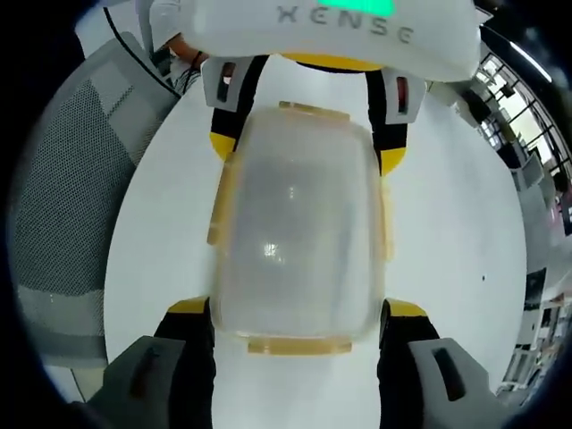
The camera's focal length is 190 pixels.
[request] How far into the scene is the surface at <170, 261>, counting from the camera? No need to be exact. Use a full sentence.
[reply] Looking through the camera, the surface at <170, 261> is about 6 in away.
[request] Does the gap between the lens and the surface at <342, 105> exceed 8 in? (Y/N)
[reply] Y.
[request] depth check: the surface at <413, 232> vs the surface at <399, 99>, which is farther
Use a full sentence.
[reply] Comparing the surface at <413, 232> with the surface at <399, 99>, the object at greater depth is the surface at <413, 232>.
